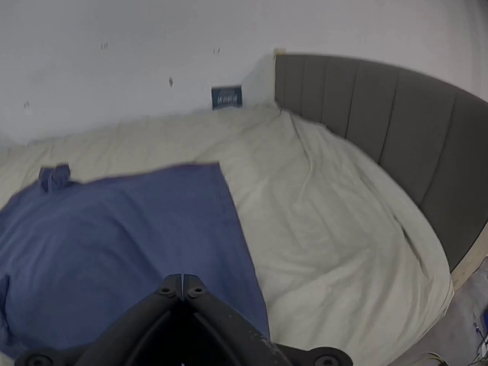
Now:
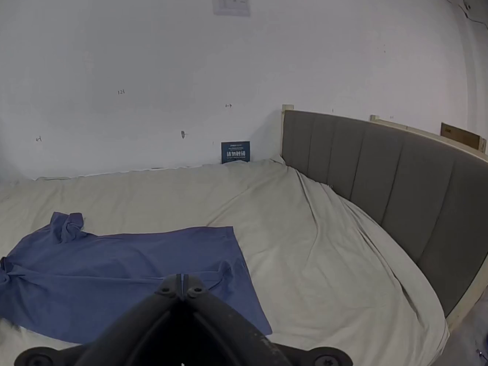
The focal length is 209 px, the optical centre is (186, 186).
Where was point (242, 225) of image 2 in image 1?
[229, 160]
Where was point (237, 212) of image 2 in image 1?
[225, 150]
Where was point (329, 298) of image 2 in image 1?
[323, 234]
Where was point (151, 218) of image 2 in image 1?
[137, 161]
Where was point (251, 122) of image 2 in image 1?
[241, 67]
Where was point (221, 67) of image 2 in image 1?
[206, 12]
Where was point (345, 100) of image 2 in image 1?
[341, 47]
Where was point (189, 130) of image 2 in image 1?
[177, 77]
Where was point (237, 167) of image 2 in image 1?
[228, 111]
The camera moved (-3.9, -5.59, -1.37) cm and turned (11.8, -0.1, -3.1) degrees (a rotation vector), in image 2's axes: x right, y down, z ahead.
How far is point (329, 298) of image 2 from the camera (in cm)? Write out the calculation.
Match in image 1: (323, 234)
Lens distortion: too large to triangulate
Depth ≈ 30.4 cm
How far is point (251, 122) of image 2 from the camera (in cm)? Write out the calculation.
Match in image 1: (241, 67)
Lens distortion: too large to triangulate
Depth ≈ 115.1 cm
